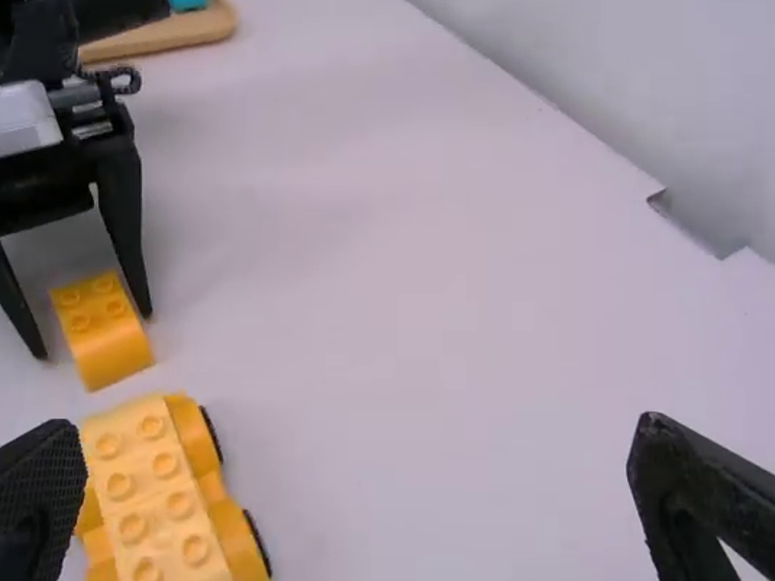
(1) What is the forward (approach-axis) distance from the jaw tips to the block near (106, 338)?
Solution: 14.3cm
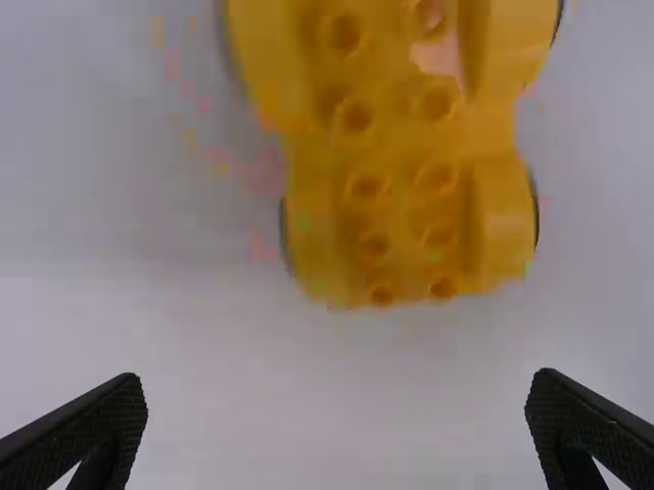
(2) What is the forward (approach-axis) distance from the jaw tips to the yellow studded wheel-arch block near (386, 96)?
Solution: 1.5cm
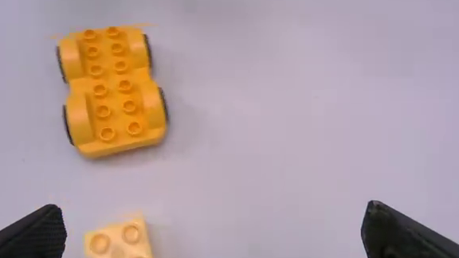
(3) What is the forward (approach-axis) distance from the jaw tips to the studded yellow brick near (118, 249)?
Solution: 4.1cm
